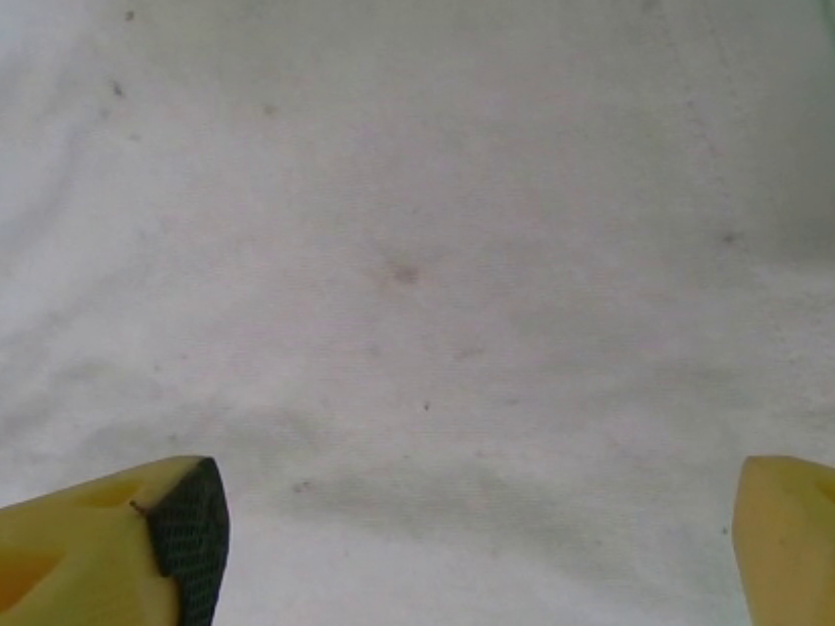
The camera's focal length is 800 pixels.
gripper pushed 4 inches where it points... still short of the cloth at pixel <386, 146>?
No.
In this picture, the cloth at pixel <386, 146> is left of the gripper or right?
left
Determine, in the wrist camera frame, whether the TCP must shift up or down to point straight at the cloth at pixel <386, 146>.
up
